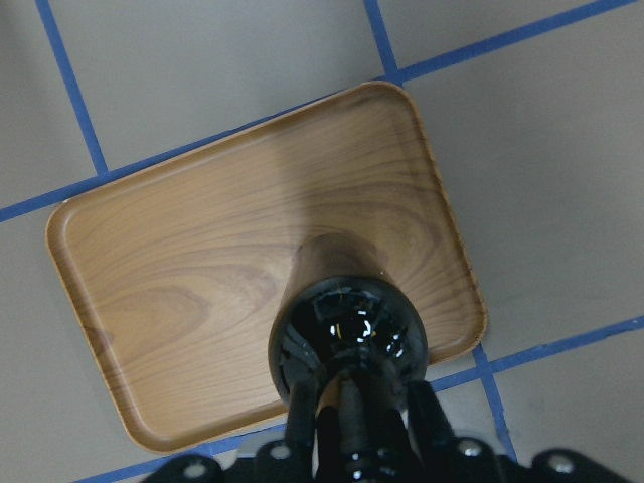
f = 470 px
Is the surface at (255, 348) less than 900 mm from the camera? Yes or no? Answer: Yes.
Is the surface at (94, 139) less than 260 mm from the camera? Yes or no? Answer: No.
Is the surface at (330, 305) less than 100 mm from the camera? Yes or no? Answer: No.
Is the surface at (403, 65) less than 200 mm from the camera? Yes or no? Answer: No.
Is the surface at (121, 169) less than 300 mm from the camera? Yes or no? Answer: No.
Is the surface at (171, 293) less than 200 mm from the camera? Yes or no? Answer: No.
